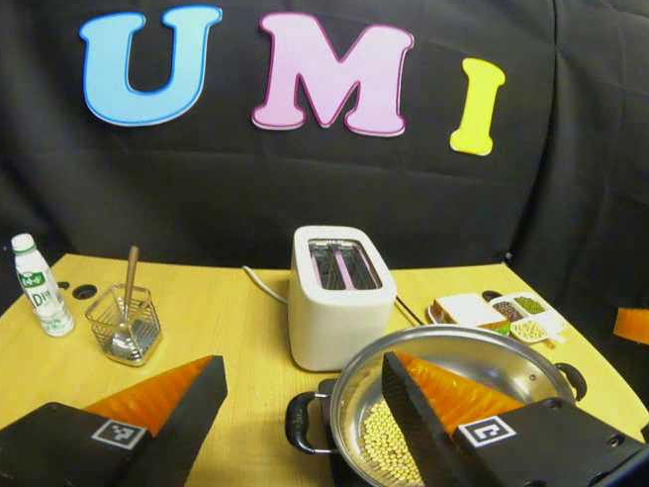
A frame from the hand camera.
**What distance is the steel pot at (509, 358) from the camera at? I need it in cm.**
31.3 cm

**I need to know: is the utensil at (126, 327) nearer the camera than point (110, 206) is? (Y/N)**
Y

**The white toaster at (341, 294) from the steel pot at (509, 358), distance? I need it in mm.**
230 mm

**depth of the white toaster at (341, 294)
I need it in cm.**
37.2 cm

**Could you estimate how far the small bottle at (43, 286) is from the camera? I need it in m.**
0.343 m

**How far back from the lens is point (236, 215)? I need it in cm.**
74.8 cm

